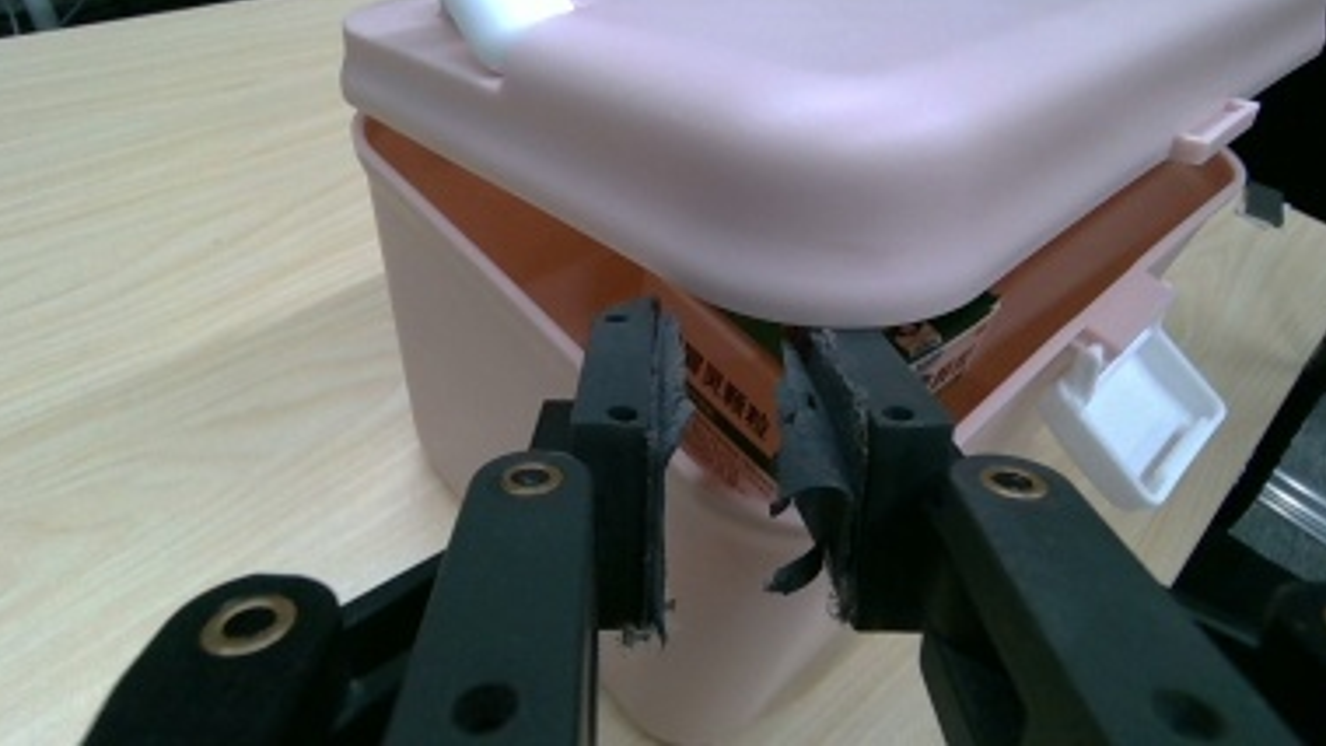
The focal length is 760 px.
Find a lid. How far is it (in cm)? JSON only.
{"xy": [837, 96], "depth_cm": 10.8}
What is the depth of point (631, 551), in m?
0.08
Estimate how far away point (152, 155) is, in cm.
37.1
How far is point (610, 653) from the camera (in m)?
0.20
